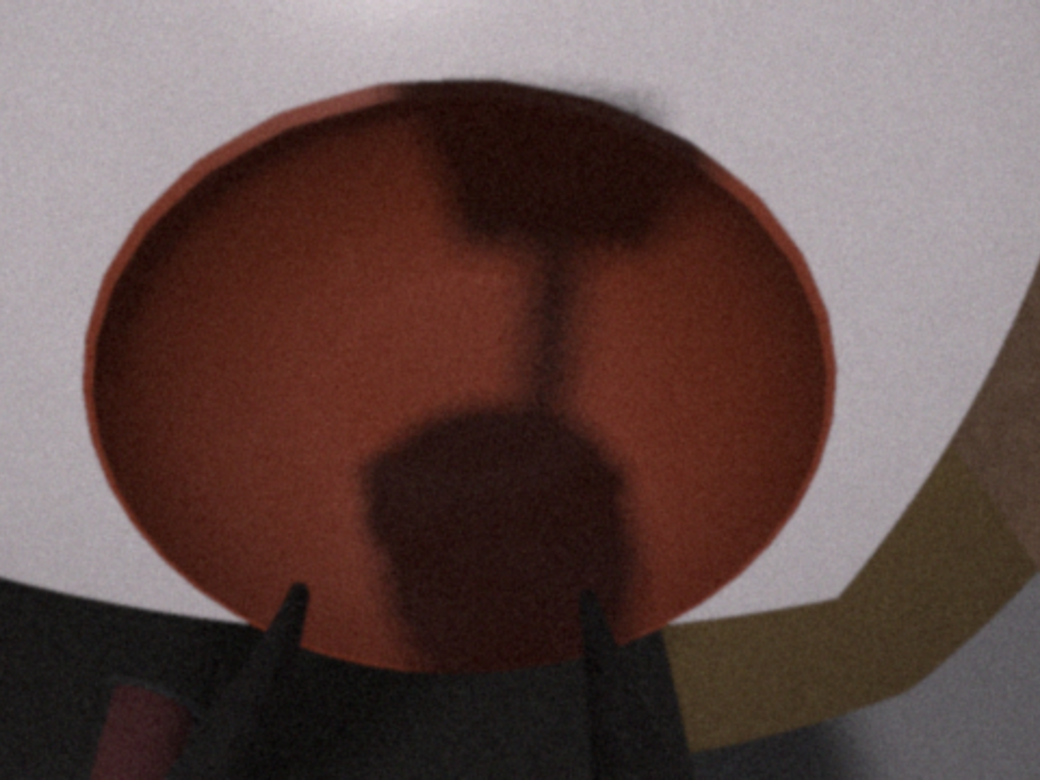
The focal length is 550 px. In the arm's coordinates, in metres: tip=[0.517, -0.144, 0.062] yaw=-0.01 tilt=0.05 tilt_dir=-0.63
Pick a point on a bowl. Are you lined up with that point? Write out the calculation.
Bowl: at (458, 373)
Going straight down, the gripper lands at: (446, 390)
Error right in the picture ~ 0.004 m
Error up in the picture ~ 0.007 m
Picture right, in the arm's axes = (cos(yaw), sin(yaw)) = (cos(-0.01), sin(-0.01)) = (1.000, -0.010)
Picture up, in the arm's axes = (-sin(yaw), cos(yaw)) = (0.010, 1.000)
Move = error right * picture right + error up * picture up = 0.004 * (1.000, -0.010) + 0.007 * (0.010, 1.000) = (0.004, 0.007) m
Target = tip + move = (0.517, -0.144) + (0.004, 0.007) = (0.521, -0.137) m
Length of the move = sqrt(0.004**2 + 0.007**2) = 0.008 m
Lined up (within 0.02 m)? 0.008 < 0.02, so yes
